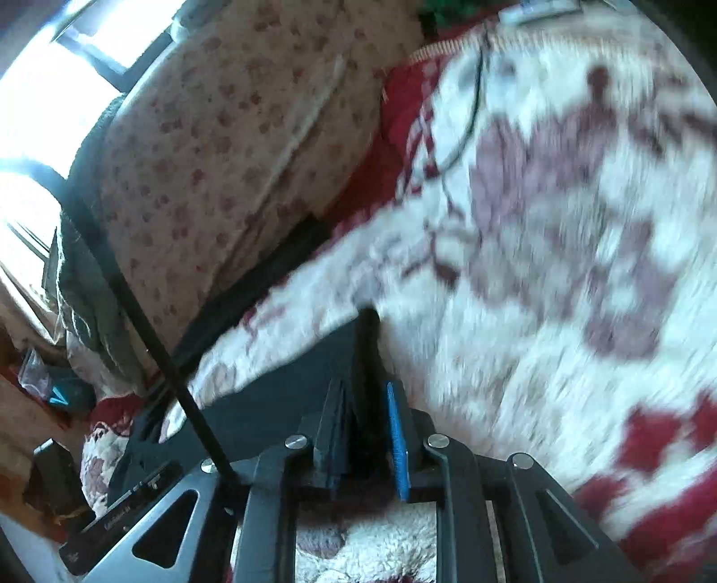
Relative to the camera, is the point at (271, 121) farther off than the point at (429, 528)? yes
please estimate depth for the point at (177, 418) 30.8 cm
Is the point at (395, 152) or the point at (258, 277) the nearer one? the point at (395, 152)
